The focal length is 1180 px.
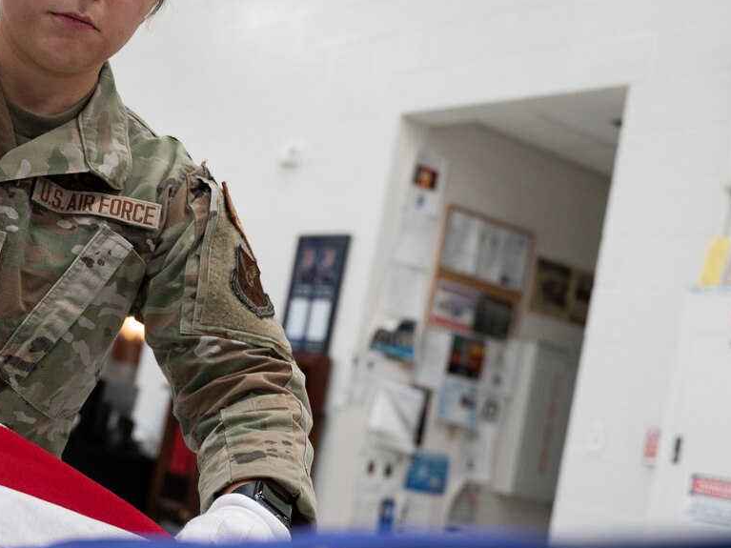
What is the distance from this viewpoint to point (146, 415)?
7590mm

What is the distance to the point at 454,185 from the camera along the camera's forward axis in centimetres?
646

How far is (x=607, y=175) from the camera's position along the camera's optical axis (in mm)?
7212

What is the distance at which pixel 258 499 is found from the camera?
1077 millimetres

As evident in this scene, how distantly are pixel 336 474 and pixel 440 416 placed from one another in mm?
672

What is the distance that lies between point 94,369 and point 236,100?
620 centimetres

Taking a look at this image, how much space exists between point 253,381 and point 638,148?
3954 mm

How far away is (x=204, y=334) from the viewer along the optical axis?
1.29 meters

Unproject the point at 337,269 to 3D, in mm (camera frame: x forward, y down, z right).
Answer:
(6331, -24, -148)

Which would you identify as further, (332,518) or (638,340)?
(332,518)

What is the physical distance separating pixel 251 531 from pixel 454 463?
18.6ft

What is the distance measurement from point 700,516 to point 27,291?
10.6 feet

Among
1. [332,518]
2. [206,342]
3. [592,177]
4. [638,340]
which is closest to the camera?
[206,342]

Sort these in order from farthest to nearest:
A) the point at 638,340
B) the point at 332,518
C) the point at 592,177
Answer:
1. the point at 592,177
2. the point at 332,518
3. the point at 638,340

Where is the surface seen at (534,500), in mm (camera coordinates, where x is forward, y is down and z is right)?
(6915, 1334, 991)

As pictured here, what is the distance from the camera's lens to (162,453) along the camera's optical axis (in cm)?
710

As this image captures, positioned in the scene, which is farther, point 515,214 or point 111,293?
point 515,214

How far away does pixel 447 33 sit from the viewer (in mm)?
6025

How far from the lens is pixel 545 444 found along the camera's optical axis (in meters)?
6.77

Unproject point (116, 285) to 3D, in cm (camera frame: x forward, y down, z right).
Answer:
(134, 1, -28)

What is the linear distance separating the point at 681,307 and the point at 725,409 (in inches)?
21.0

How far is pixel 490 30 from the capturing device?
5.79 meters

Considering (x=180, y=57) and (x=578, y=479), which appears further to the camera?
(x=180, y=57)
